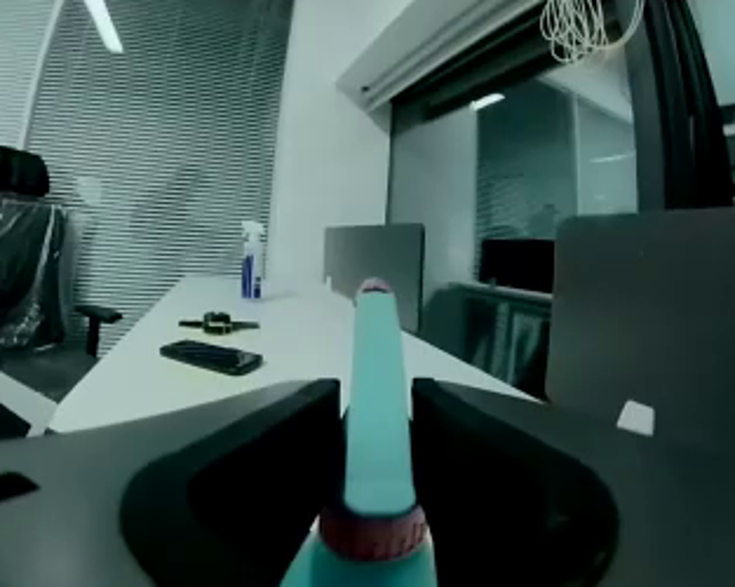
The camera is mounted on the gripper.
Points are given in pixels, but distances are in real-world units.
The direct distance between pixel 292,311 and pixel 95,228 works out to 1.04m.
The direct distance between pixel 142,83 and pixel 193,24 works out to 0.38m.
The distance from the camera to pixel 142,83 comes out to 1.25m.
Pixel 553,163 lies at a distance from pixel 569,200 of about 0.17m.
